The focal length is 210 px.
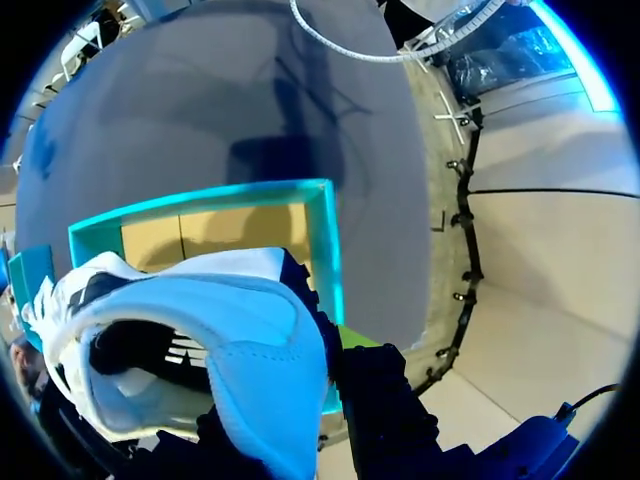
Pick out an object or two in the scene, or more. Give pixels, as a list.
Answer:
- white shoe [231,341]

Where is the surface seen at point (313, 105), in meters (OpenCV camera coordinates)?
(-0.009, -0.241, 0.309)

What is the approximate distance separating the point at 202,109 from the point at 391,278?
464mm

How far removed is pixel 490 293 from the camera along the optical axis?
3.843 feet

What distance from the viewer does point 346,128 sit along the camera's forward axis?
1.062 feet

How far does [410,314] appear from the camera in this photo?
0.39 metres

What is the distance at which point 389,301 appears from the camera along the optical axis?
37.9 cm

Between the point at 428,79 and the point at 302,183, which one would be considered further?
the point at 428,79

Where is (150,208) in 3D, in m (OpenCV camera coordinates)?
(-0.174, -0.038, 0.166)

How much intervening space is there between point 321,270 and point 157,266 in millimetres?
286

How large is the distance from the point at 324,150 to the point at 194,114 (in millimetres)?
245

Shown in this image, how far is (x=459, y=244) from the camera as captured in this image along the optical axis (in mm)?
1345

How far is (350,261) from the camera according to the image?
35.4cm

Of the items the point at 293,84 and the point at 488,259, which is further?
the point at 488,259

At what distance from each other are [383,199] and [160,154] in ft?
1.34

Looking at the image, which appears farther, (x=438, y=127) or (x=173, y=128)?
(x=438, y=127)

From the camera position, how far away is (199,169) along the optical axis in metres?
0.29

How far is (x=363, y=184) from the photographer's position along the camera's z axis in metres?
0.34
